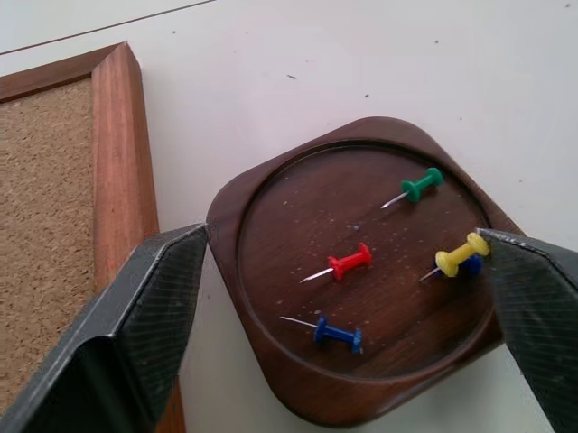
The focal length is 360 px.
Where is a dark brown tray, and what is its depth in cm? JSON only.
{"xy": [271, 383], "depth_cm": 10.2}
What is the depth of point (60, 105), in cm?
17.0
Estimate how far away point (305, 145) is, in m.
0.146
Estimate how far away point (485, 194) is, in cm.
13.0
